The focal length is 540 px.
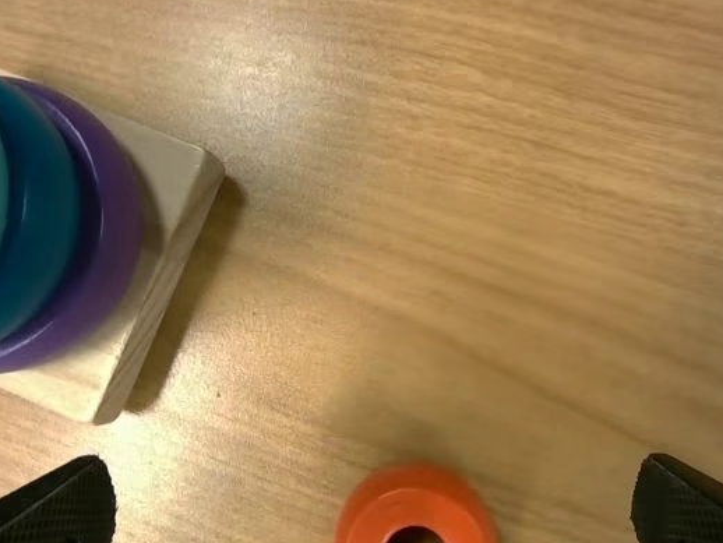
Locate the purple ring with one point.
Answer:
(116, 237)

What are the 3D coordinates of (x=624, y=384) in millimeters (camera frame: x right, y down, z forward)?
(76, 33, 154)

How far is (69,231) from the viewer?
125 mm

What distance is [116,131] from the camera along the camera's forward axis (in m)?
0.154

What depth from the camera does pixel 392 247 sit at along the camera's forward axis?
0.164m

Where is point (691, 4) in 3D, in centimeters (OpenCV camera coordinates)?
(10.0, -8.1, 16.4)

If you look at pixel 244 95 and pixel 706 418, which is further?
pixel 244 95

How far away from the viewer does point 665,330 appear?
0.155 metres

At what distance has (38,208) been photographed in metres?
0.115

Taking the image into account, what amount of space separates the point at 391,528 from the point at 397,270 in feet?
0.235

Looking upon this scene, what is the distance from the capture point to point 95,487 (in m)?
0.090

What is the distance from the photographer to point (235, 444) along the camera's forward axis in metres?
0.162

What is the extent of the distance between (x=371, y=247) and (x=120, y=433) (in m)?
0.096

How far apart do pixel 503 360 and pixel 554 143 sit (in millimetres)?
67

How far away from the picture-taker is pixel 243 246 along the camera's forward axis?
0.169 meters

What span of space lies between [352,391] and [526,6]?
0.130m
